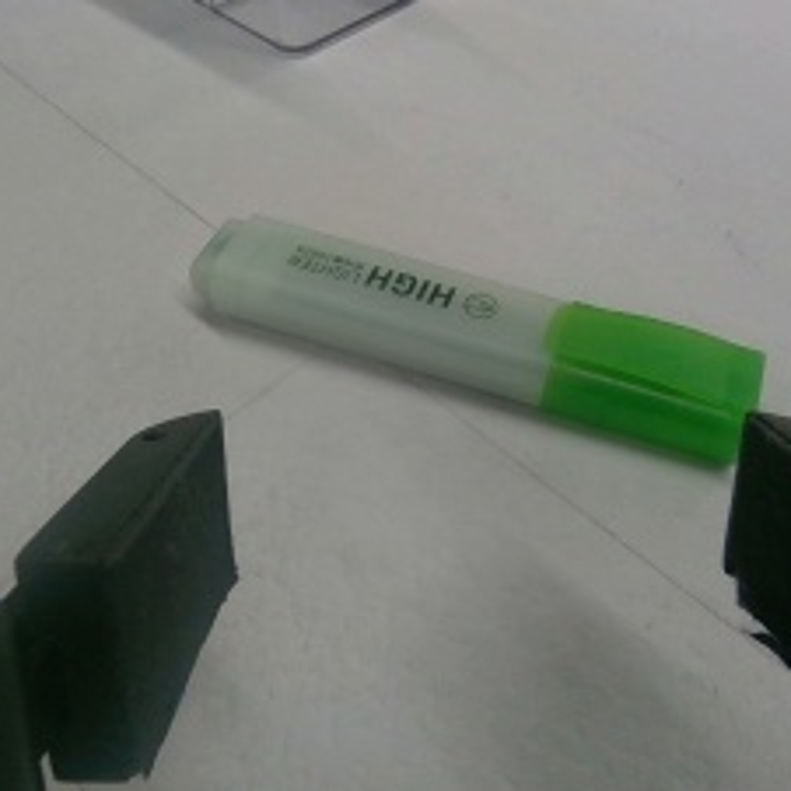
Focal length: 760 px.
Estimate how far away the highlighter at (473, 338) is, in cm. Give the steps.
True size: about 2.2 cm
Opposite edges: (460, 382), (491, 282)
Size in the image = sqrt((491 - 460)^2 + (382 - 282)^2) = 105 px
Depth = focal length * true size / size in the image = 760 * 2.2 / 105 = 15.9 cm
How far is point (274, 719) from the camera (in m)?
0.121
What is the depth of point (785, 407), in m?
0.156
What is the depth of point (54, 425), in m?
0.157
